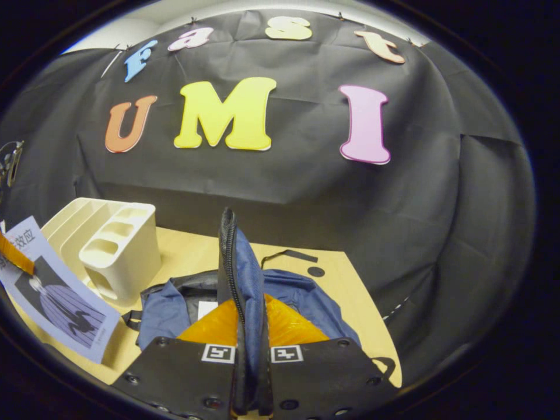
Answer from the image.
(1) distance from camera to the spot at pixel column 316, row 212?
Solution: Close to 23.3 in.
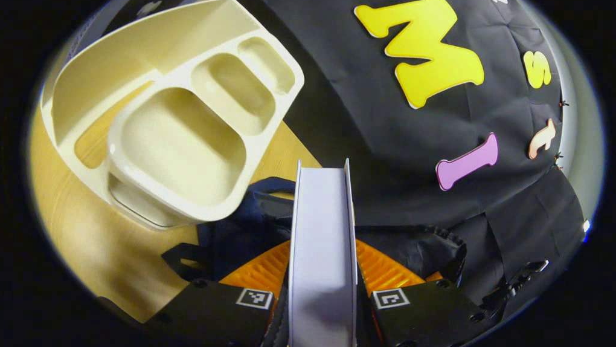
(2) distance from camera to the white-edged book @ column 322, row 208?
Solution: Close to 5.1 in.
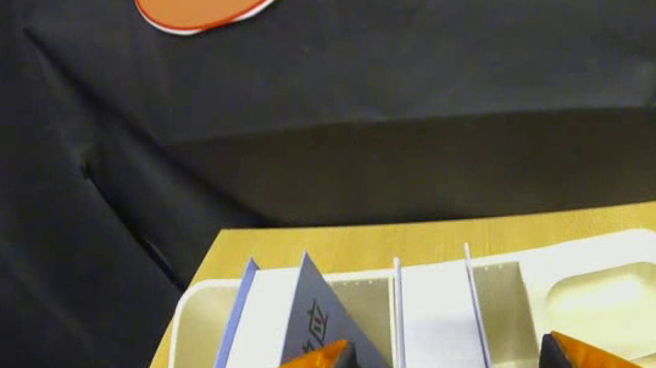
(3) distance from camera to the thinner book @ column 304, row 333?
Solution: Close to 6.4 in.
